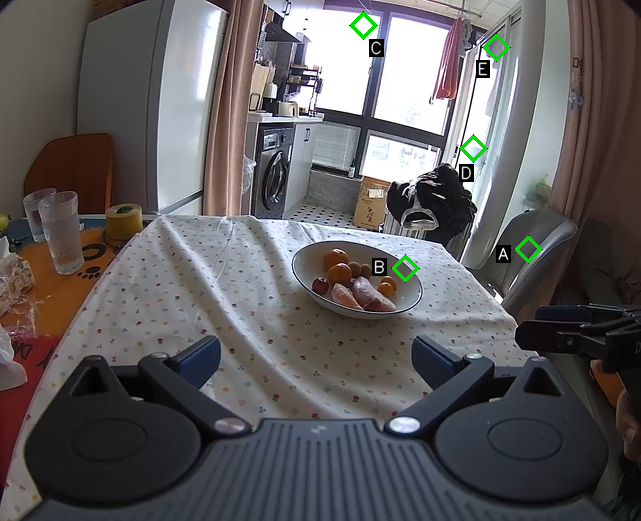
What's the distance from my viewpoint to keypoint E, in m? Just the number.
1.339

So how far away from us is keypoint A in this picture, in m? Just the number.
1.041

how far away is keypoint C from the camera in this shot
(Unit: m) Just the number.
2.169

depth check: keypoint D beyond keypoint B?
yes

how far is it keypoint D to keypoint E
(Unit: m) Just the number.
0.814

